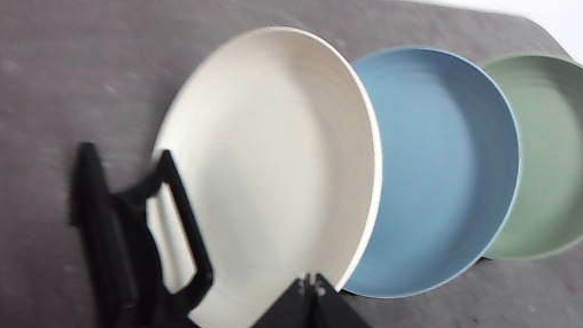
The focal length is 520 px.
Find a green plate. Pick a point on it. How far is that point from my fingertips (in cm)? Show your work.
Where the fingertips would meet: pixel (310, 291), depth ≈ 13.3 cm
Green plate: pixel (568, 114), depth ≈ 49.5 cm
Forward = object depth − fingertip depth = 49.5 − 13.3 = 36.2 cm
Right of the fingertips ≈ 24.4 cm
Down from the fingertips ≈ -9.5 cm
Total distance = √(forward² + right² + down²) = √(36.2² + 24.4² + (-9.5)²) = 44.7 cm
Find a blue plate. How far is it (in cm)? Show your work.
Pixel: (445, 117)
Edges: (430, 288), (439, 51)
Span in pixels = √((439 − 430)² + (288 − 51)²) = 237 px
Actual span ≈ 18.4 cm
Distance = focal length × actual span / span in pixels = 520 × 18.4 / 237 = 40.4 cm
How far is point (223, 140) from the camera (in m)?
0.39
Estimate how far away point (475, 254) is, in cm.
35.9
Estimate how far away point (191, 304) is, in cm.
34.6
